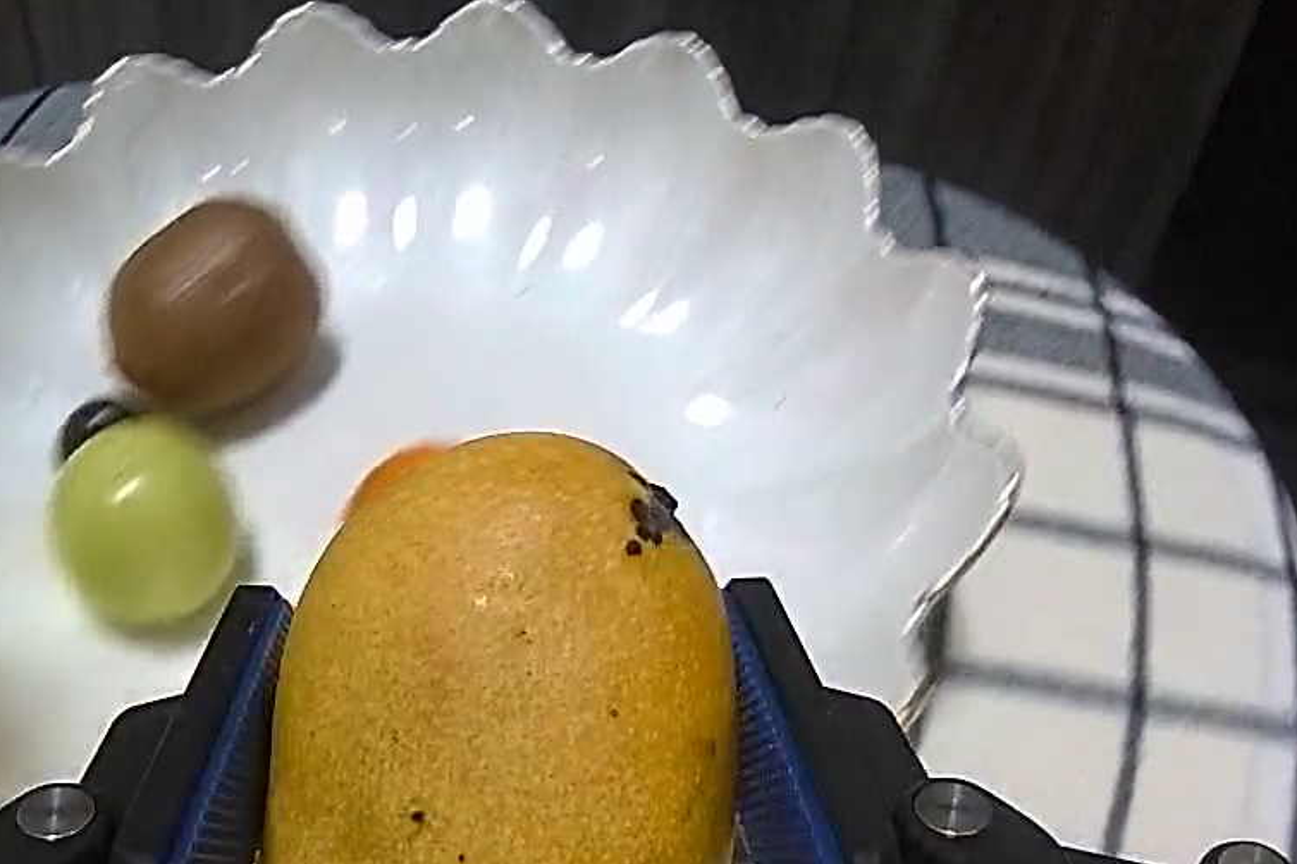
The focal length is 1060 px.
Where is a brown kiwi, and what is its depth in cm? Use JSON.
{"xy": [217, 307], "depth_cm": 27.3}
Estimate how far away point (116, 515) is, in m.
0.230
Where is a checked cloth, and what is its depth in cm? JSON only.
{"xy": [1120, 522], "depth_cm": 28.0}
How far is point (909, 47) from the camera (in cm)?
73.5
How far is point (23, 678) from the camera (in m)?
0.221
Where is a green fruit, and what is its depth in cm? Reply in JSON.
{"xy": [138, 549], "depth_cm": 23.1}
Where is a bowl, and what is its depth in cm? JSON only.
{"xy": [656, 176], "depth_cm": 32.7}
